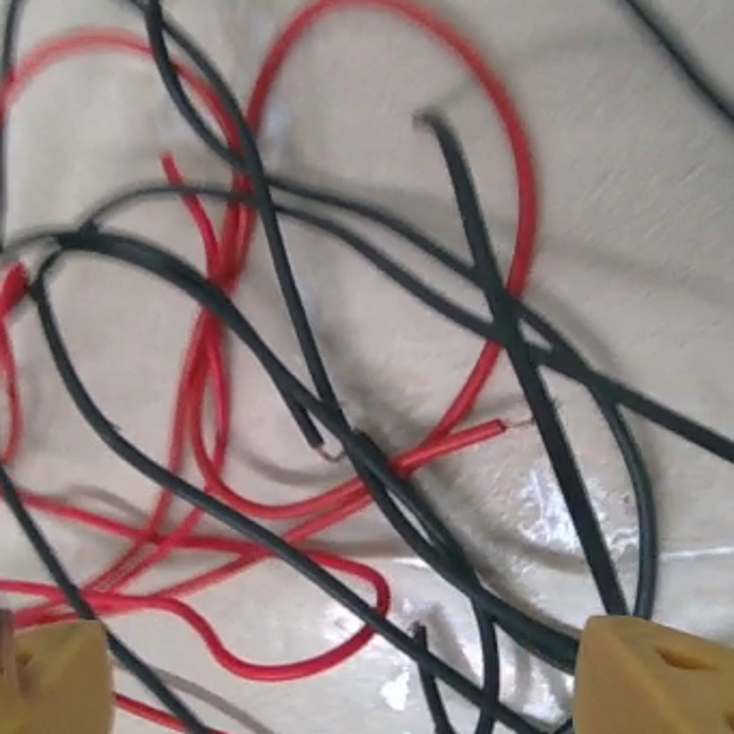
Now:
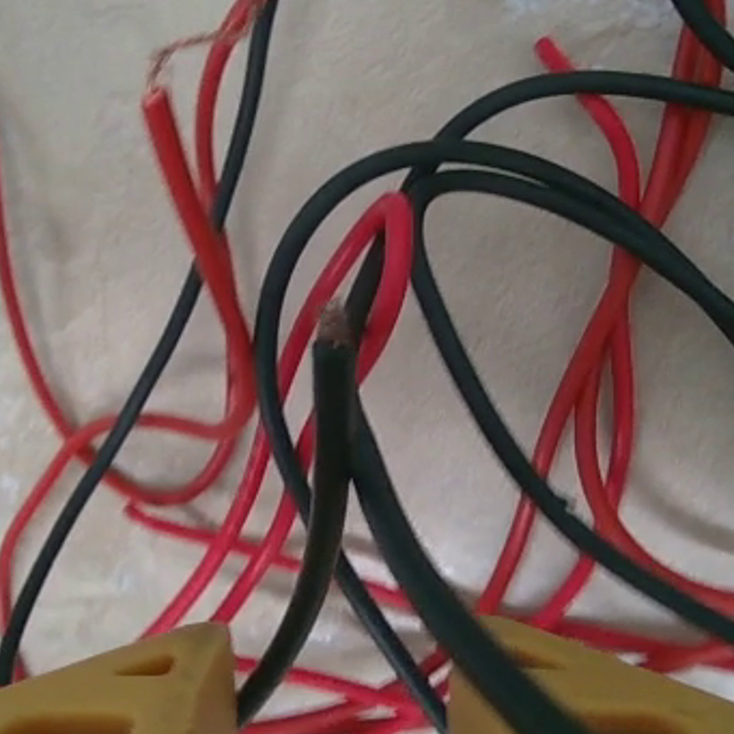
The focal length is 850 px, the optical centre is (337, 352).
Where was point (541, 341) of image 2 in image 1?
[185, 350]
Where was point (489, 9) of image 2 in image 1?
[147, 137]
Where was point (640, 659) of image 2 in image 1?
[236, 557]
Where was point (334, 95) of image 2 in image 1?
[71, 192]
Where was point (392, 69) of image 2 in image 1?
[100, 175]
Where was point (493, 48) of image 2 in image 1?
[151, 162]
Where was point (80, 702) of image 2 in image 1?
on the gripper
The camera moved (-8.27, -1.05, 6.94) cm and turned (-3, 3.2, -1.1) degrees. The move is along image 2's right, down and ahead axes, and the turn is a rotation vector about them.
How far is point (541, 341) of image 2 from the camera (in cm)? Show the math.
Match in image 1: (185, 350)
Lens distortion: small
Corrected for the turn = (185, 350) rotated by (3, -3.2, 1.1) degrees = (136, 302)
Shift in x = 136 - 541 = -405 px
Pixels from centre = 136 - 337 = -201 px
Depth = (focal length * move right - pixels from centre * move ahead) / shift = (850 * (-8.27) - (-201) * 6.94) / (-405) = (-7029.5 - (-1394.94)) / (-405) = -5634.56 / (-405) = 13.9 cm
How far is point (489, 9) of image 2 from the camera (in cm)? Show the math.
Match in image 1: (147, 137)
Lens distortion: small
Corrected for the turn = (147, 137) rotated by (3, -3.2, 1.1) degrees = (98, 81)
Shift in x = 98 - 489 = -391 px
Pixels from centre = 98 - 337 = -239 px
Depth = (focal length * move right - pixels from centre * move ahead) / shift = (850 * (-8.27) - (-239) * 6.94) / (-391) = (-7029.5 - (-1658.66)) / (-391) = -5370.84 / (-391) = 13.7 cm
